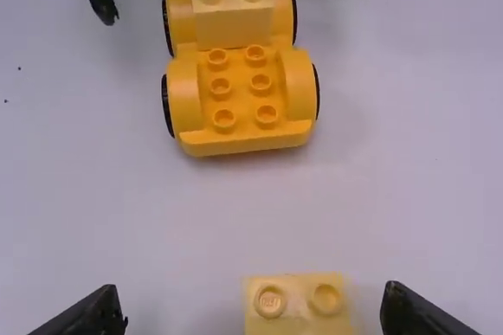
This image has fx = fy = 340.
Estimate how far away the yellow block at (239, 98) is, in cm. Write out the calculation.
Physical size ≈ 5.5 cm
Edge pixels: (170, 106), (316, 90)
Size in pixels = sqrt((316 - 170)^2 + (106 - 90)^2) = 147 px
Depth = focal length * physical size / size in pixels = 340 * 5.5 / 147 = 12.7 cm
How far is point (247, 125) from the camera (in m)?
0.130
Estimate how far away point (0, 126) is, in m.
0.155
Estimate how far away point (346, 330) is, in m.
0.095
